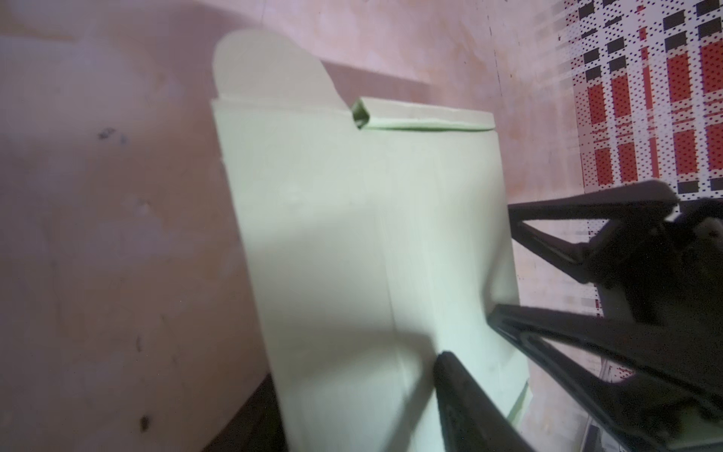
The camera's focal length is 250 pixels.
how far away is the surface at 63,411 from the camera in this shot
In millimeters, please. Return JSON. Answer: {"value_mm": 64}
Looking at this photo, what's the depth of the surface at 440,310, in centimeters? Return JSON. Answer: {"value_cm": 9.6}
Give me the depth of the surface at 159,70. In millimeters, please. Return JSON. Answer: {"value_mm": 79}
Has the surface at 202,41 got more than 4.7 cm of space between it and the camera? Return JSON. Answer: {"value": true}
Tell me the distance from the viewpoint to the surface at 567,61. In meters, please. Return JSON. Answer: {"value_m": 0.448}
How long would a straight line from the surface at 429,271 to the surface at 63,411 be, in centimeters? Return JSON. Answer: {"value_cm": 10.7}
